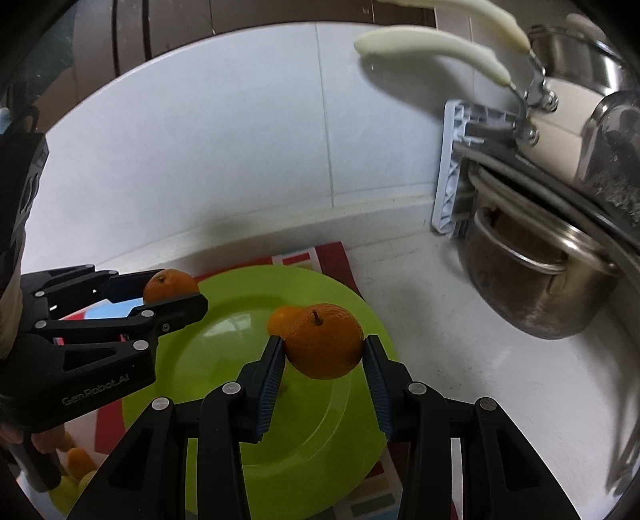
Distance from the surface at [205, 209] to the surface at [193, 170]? The Euclidean distance from the surface at [193, 170] to the surface at [205, 209] measures 4.3 centimetres.
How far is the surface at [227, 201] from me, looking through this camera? From the lens, the surface at [227, 201] is about 22.4 centimetres away.
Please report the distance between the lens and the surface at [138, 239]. From where the picture was taken, the surface at [138, 239] is about 21.6 centimetres away.
